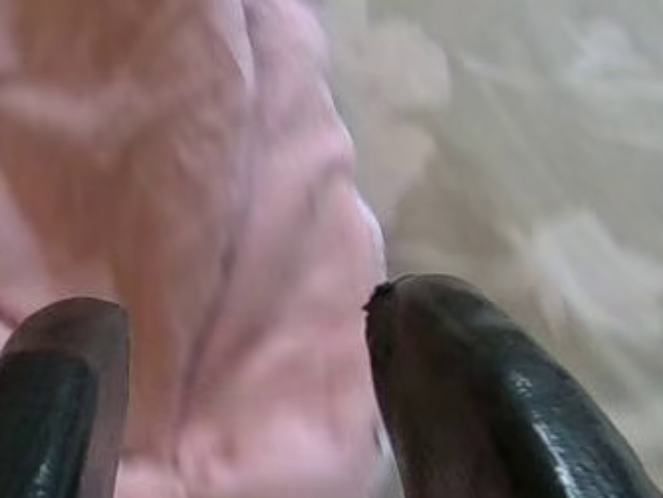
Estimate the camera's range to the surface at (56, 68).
about 19.5 cm

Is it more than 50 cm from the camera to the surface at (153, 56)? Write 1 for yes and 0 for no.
0

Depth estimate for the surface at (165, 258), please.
about 17.3 cm

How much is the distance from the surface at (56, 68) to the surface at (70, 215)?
about 4.2 cm

